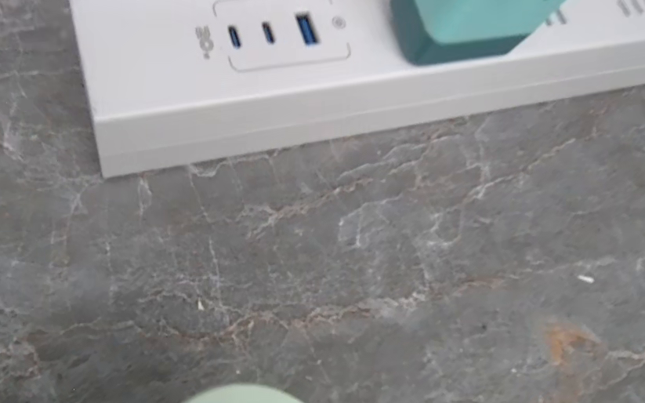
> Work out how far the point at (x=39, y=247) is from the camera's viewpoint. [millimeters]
147 mm.
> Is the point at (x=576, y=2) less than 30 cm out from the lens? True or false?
True.
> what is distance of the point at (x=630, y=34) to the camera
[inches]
8.4 in.
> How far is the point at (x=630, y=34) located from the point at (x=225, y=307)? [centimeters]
17.1 cm.
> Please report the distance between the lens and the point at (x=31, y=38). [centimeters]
17.6 cm.
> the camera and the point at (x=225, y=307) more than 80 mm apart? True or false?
True.
